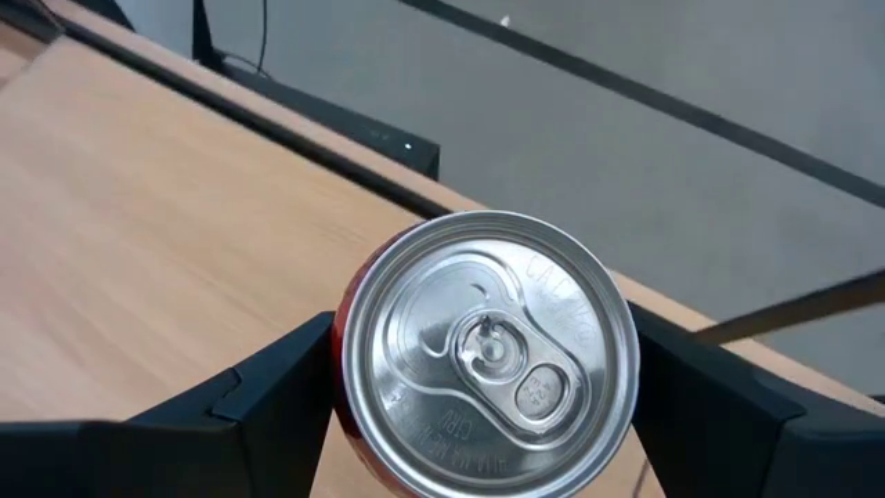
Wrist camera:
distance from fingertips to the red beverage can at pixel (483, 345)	2.5 cm.
